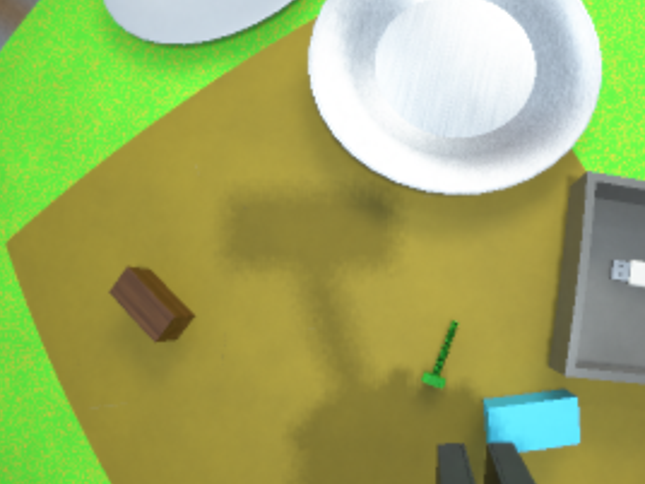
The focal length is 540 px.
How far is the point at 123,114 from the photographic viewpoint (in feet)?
1.27

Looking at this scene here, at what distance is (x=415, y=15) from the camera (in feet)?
1.13

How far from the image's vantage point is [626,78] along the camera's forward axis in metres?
0.32

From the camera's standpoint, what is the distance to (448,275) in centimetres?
32.5

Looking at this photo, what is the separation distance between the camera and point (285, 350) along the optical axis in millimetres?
341

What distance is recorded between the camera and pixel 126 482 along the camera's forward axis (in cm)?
35.5

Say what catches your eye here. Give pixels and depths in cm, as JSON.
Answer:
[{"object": "bolt", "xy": [441, 359], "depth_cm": 31.1}, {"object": "block", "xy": [533, 420], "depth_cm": 27.6}, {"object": "plate", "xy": [456, 63], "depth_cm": 33.6}]
